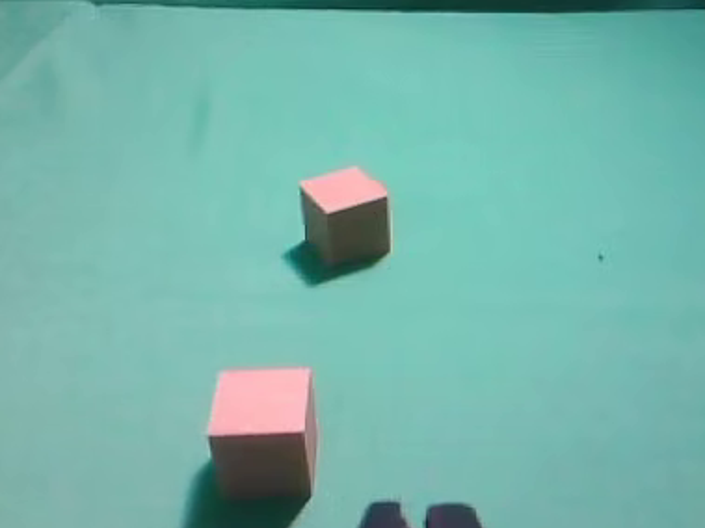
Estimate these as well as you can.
Operator: please estimate depth for the spot at <508, 211>
Reply in plain English.
Robot: The distance from the camera to the spot at <508, 211> is 44.0 centimetres.
Operator: Is it the spot at <146, 38> or the spot at <175, 422> that's closer to the camera? Reply in plain English.
Robot: Out of the spot at <146, 38> and the spot at <175, 422>, closest to the camera is the spot at <175, 422>.
Operator: Tell me how far into the scene the spot at <348, 475> sits, measured from the camera. Reply in plain English.
Robot: The camera is separated from the spot at <348, 475> by 30.7 centimetres.
Operator: Depth reading at the spot at <642, 145>? Reply in plain English.
Robot: The picture puts the spot at <642, 145> at a depth of 48.8 centimetres.
